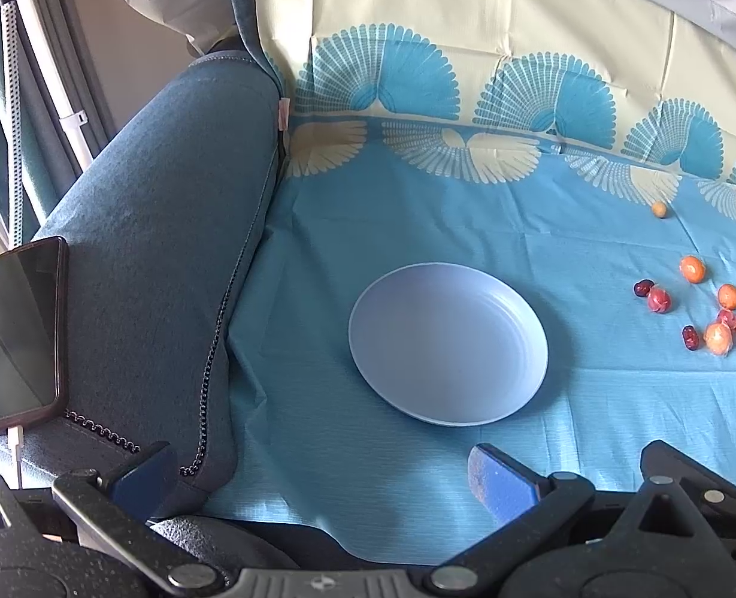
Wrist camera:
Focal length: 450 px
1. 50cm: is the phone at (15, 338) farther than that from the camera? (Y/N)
N
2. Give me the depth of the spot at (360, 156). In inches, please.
27.3in
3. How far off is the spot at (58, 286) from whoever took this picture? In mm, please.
265mm
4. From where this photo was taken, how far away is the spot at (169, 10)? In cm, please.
56.9cm
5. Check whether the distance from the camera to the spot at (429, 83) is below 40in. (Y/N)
Y
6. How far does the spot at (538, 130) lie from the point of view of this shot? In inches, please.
27.5in
